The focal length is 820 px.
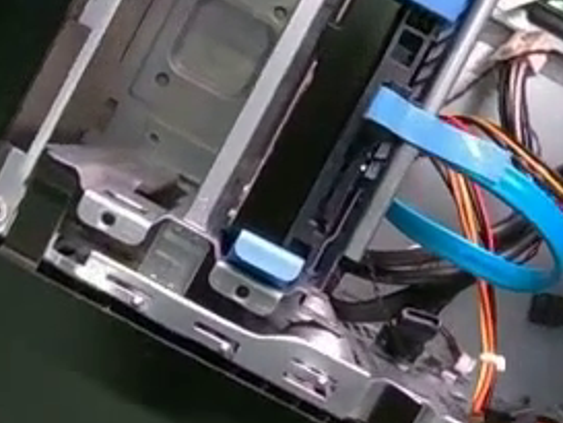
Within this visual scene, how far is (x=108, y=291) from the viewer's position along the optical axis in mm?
182

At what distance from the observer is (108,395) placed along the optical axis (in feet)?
0.589

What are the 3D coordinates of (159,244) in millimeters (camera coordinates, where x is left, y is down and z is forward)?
(29, 8, 197)

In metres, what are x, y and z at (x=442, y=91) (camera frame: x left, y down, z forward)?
(-0.040, -0.030, 0.200)

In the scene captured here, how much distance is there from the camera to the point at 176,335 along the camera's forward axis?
184 mm

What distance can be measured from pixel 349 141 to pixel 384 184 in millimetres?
15

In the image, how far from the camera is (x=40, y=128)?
0.183m

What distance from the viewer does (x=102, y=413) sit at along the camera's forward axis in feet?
0.590

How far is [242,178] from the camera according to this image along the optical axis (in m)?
0.197

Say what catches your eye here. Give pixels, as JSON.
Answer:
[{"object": "glossy blue flat cable", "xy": [489, 159]}]

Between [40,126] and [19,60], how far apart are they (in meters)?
0.017

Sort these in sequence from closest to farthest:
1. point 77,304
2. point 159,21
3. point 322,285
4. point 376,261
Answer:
point 77,304 < point 322,285 < point 376,261 < point 159,21

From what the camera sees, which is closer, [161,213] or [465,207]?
[161,213]

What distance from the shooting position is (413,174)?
0.344 meters

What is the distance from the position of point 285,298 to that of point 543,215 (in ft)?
0.206

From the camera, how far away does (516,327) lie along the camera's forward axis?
0.354 meters

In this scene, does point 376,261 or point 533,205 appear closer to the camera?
point 533,205

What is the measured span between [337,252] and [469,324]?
6.48 inches
